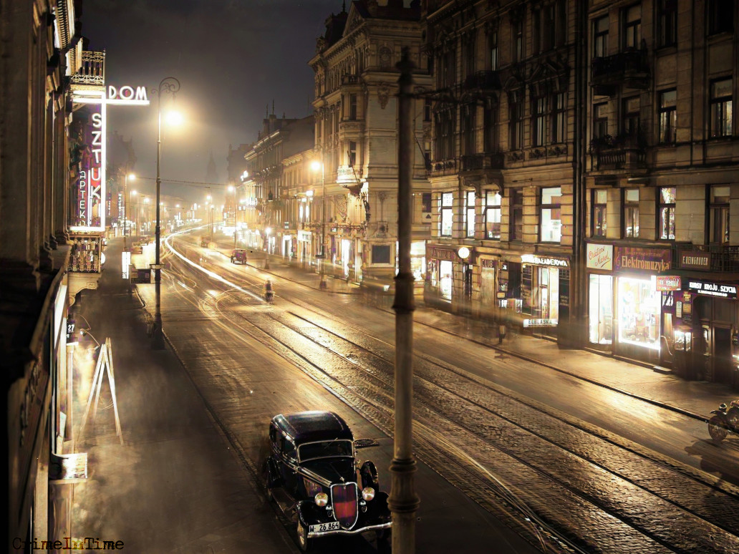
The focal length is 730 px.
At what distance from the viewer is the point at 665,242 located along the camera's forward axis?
27087 mm

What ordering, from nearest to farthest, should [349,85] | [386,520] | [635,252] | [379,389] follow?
1. [386,520]
2. [379,389]
3. [635,252]
4. [349,85]

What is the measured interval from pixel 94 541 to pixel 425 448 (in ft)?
25.3

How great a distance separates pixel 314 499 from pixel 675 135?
21.1 m

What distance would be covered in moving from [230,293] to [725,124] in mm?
34333

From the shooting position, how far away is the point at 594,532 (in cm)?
1230

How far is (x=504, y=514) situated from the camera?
13128mm

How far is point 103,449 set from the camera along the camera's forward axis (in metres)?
16.6

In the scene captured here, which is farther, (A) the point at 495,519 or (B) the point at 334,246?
(B) the point at 334,246

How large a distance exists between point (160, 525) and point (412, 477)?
677 cm

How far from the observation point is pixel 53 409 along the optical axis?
11.8 meters

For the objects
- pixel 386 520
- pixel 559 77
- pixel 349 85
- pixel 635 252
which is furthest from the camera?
pixel 349 85

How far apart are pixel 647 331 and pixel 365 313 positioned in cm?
1687

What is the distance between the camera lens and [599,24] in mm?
30840

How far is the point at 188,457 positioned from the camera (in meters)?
16.1

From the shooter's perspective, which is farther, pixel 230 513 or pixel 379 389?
pixel 379 389

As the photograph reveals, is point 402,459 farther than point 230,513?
No

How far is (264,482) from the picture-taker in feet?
48.4

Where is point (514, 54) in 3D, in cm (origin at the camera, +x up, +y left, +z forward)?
(1142, -745, 3739)

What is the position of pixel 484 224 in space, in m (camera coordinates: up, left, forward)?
(2.96, -6.47, 40.96)

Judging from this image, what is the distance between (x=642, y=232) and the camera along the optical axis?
2815 cm

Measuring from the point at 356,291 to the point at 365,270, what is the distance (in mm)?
13771

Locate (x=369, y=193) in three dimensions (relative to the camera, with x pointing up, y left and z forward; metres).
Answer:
(7.62, -0.04, 66.56)
